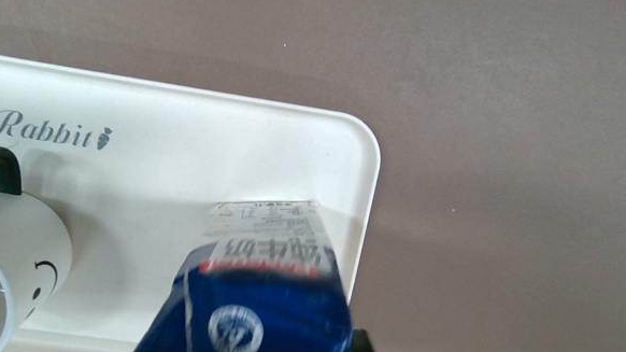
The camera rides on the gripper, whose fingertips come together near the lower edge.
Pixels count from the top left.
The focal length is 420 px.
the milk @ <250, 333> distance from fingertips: 40 millimeters
